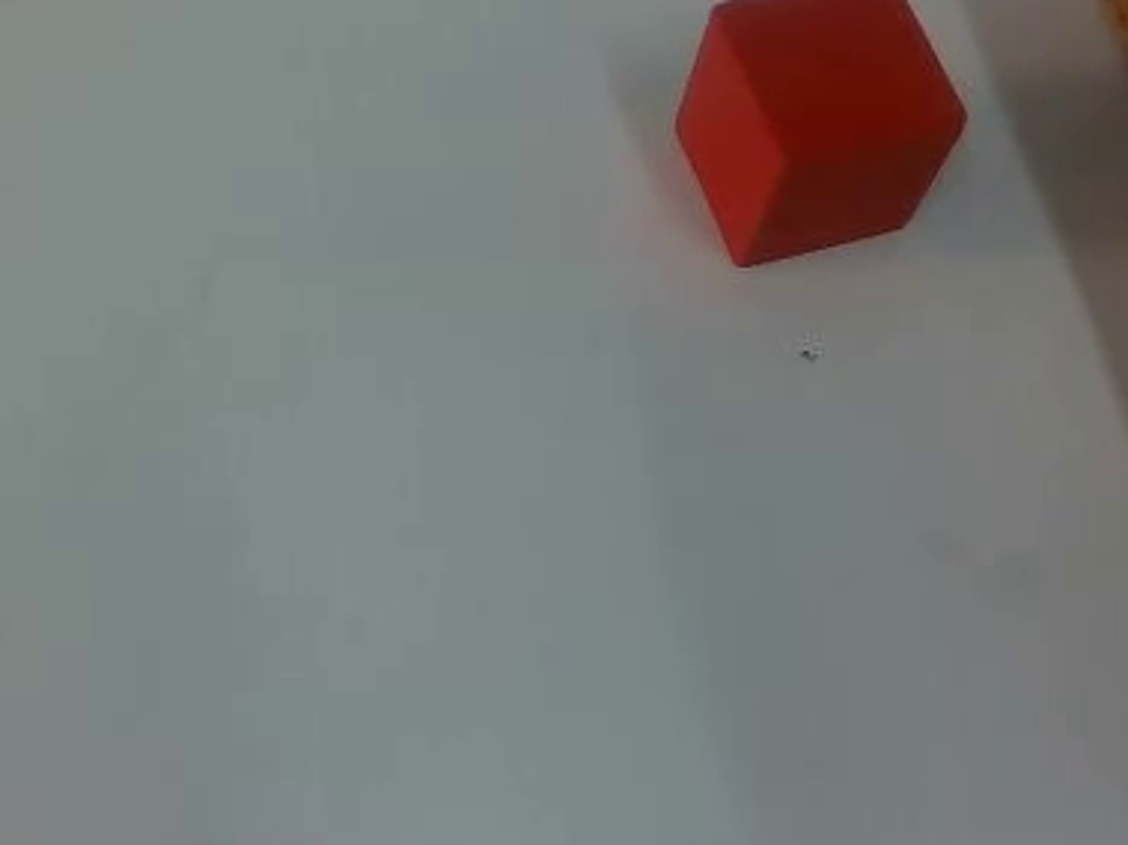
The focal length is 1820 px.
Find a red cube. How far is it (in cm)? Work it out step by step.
Position in the image: (819, 117)
Edges: (685, 148), (948, 82)
Size in pixels = √((948 − 685)² + (148 − 82)²) = 271 px
Physical size ≈ 6.7 cm
Depth = focal length × physical size / size in pixels = 1820 × 6.7 / 271 = 45.0 cm
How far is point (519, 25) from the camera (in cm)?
50.5
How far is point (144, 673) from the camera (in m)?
0.418
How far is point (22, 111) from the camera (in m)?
0.486
